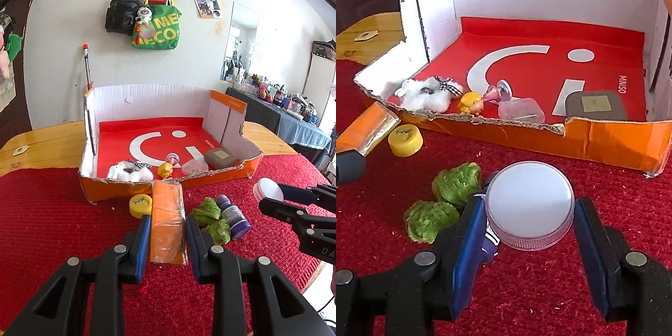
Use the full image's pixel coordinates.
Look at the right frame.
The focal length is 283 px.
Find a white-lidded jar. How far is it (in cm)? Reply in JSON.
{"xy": [529, 205], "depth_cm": 11.4}
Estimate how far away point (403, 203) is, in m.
0.19
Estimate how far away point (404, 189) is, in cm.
19.6
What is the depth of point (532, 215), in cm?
11.2
